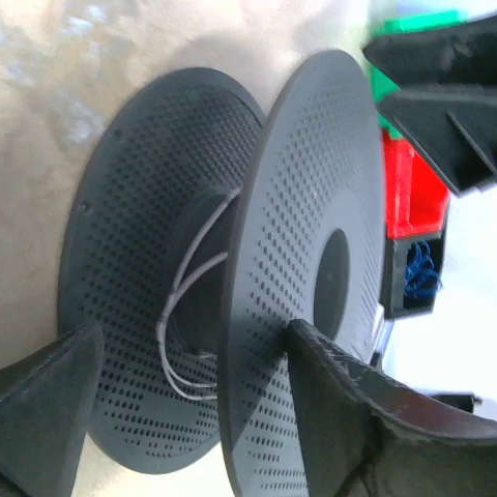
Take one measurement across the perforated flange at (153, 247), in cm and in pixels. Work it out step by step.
True span ≈ 16.9 cm
Edges: (123, 464), (179, 71)
Apparent span = √((179 - 123)² + (464 - 71)²) = 397 px
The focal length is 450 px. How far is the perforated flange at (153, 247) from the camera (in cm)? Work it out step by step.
Distance = focal length · true span / apparent span = 450 · 16.9 / 397 = 19.2 cm
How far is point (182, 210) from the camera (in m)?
0.20
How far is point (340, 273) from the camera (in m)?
0.22
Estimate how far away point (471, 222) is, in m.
0.70
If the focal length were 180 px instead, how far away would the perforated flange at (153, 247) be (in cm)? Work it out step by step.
Distance = focal length · true span / apparent span = 180 · 16.9 / 397 = 7.7 cm
